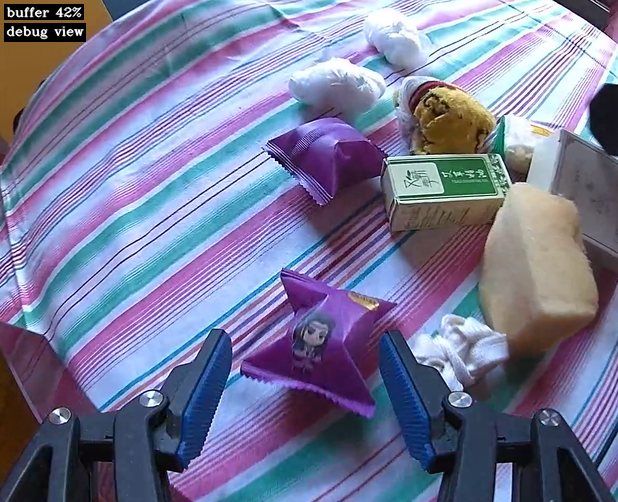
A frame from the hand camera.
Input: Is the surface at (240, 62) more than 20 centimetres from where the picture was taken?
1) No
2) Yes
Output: 2
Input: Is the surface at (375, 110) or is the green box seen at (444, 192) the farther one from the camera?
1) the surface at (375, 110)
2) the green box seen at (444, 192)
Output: 1
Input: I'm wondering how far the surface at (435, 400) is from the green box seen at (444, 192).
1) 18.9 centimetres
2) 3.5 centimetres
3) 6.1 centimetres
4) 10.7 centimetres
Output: 4
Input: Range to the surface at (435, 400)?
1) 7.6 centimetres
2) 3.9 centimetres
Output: 1
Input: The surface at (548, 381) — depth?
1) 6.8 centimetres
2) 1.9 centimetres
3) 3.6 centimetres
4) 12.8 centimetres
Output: 4
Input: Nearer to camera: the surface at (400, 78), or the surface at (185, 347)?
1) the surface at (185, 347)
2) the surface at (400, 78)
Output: 1
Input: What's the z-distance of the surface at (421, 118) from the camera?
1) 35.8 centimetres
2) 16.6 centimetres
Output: 2
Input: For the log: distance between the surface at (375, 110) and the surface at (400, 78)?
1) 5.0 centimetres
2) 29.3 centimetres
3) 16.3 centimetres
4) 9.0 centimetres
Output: 1
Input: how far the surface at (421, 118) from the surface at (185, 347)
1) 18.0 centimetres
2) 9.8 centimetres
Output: 1
